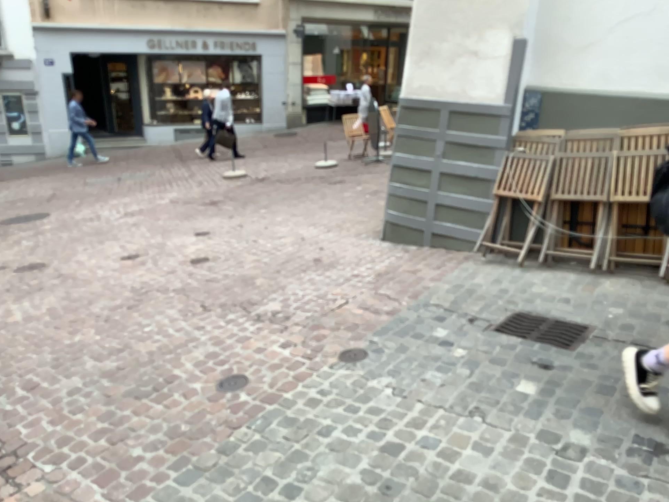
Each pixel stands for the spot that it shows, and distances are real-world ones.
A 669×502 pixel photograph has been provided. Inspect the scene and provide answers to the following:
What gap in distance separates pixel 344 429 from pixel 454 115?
3.18 meters

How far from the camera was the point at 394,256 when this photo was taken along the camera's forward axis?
16.2 ft

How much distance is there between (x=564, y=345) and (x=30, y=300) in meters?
4.21

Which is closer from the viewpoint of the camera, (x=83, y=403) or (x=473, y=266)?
(x=83, y=403)

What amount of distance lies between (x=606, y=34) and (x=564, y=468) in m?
3.30

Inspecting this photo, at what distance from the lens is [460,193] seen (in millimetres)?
4871

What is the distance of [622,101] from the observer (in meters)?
4.07

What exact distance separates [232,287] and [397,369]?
77.1 inches

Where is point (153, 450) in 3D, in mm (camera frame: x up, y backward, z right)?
(-901, -2493, -818)

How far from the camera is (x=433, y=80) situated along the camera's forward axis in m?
4.95

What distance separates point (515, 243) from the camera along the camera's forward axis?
4523 mm

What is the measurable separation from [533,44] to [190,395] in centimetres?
368

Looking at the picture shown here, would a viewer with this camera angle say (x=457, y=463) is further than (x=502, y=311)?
No

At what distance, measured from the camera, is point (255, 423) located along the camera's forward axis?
2.62 meters

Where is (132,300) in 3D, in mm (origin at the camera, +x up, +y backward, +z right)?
(-404, -4456, -1631)

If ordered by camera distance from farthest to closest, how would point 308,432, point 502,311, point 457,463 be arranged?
point 502,311 → point 308,432 → point 457,463

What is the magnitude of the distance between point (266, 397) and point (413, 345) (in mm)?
930

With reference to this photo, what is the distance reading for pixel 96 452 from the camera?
2.52m

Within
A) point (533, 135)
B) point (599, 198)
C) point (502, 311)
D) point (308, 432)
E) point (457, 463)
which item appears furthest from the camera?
point (533, 135)

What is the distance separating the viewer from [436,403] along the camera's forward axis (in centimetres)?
265

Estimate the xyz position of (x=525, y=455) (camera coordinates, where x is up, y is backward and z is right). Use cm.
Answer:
(-82, -222, 77)

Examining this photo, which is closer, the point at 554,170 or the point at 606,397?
the point at 606,397

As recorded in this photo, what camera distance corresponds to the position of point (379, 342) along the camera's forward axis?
3.33 meters
